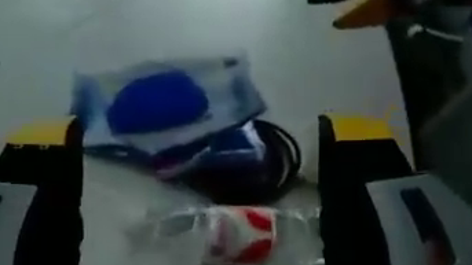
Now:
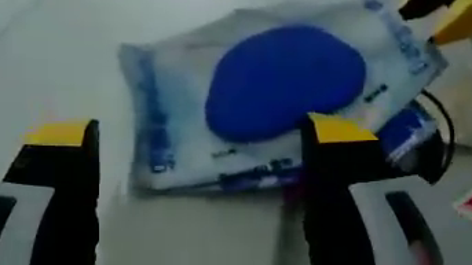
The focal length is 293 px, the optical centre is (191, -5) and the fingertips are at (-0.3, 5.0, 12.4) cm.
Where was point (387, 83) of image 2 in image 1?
[214, 113]
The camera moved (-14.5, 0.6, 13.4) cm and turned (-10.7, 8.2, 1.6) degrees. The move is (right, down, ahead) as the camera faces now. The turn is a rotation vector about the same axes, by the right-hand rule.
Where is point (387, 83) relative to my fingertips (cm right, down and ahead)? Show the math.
In image 1: (214, 113)
Lens distortion: too large to triangulate
Estimated depth ≈ 15.7 cm
Right of the camera ≈ 13.0 cm
Down from the camera ≈ 5.9 cm
Offset = (right, down, depth) − fingertips = (13.0, 5.9, 15.7) − (-0.3, 5.0, 12.4) = (13.3, 0.9, 3.3) cm
If I closed now, would that point be between the fingertips? no
